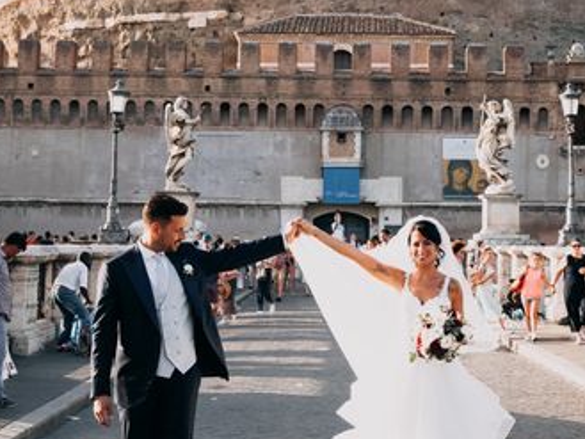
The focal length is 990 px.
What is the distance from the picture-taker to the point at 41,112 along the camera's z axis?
35303 millimetres

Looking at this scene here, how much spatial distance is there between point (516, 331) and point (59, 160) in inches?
965

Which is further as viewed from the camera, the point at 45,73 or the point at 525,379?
the point at 45,73

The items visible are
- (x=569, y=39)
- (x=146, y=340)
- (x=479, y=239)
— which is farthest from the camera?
(x=569, y=39)

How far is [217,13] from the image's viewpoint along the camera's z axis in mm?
41889

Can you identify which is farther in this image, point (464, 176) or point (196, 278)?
point (464, 176)

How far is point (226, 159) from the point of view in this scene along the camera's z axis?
34.8m

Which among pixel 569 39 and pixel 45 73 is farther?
pixel 569 39

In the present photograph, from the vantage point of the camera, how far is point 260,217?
34.7m

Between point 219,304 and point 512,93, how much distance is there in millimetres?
22026

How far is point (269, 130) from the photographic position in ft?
114

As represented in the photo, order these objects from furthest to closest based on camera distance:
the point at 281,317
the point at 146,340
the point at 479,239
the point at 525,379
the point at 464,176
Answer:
the point at 464,176, the point at 479,239, the point at 281,317, the point at 525,379, the point at 146,340

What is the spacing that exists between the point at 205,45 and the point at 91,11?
38.1 feet

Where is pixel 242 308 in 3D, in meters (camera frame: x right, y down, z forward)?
(-0.97, 1.74, 19.75)

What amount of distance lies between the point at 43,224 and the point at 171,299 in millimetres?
32053

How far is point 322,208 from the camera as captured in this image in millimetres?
34860

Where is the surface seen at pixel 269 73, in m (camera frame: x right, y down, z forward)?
(-0.80, -5.08, 34.59)

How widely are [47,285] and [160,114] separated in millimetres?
22826

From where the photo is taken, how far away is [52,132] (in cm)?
3524

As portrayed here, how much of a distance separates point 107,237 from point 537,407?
48.8 feet

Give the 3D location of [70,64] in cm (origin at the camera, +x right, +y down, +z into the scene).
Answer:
(-774, -541, 3514)

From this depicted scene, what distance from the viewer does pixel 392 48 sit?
35358mm

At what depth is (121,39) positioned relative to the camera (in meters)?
42.9
